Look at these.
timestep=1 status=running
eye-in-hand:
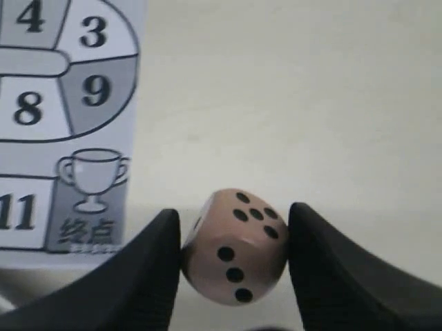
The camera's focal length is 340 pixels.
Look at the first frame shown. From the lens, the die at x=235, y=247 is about 3.7 inches away.
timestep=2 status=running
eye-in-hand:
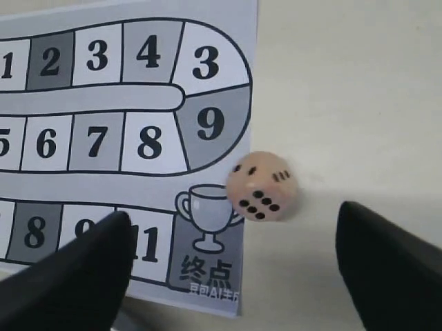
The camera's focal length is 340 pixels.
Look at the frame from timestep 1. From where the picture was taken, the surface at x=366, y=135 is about 9.6 inches away.
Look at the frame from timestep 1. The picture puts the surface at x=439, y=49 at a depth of 10.0 inches.
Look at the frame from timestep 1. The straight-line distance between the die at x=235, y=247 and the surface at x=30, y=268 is 7.3 inches.
